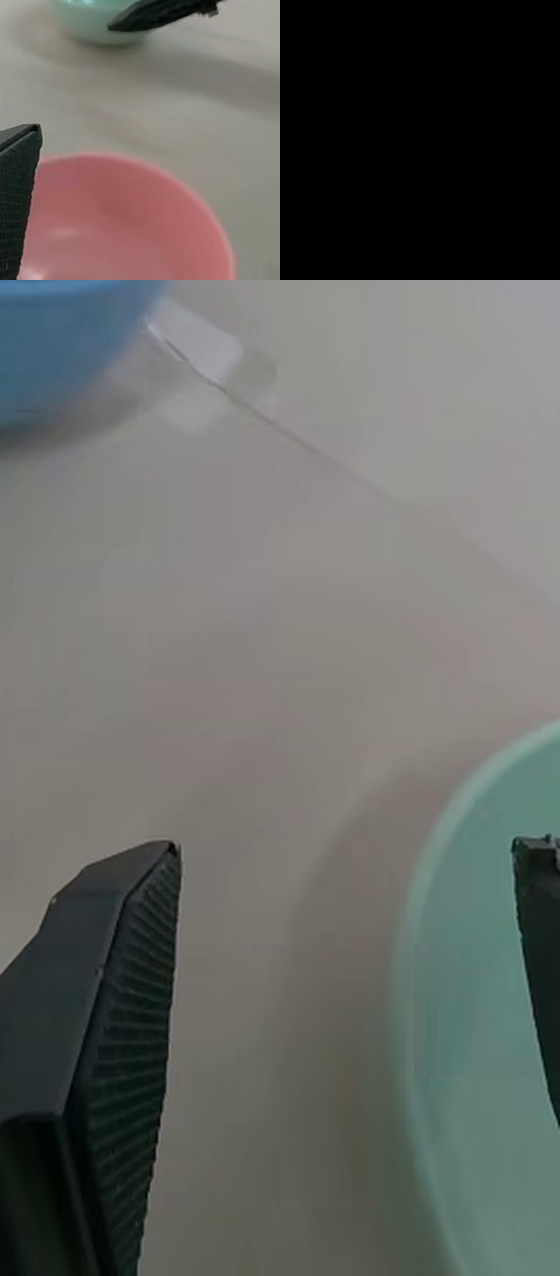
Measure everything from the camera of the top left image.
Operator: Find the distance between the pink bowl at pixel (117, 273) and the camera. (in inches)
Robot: About 10.3 in.
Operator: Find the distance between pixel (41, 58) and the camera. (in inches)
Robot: About 16.4 in.
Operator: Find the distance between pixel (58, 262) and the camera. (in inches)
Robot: About 10.4 in.
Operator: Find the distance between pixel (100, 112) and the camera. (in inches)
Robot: About 14.4 in.
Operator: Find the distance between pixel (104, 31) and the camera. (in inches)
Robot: About 16.4 in.
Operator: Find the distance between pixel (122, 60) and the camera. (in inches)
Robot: About 16.6 in.
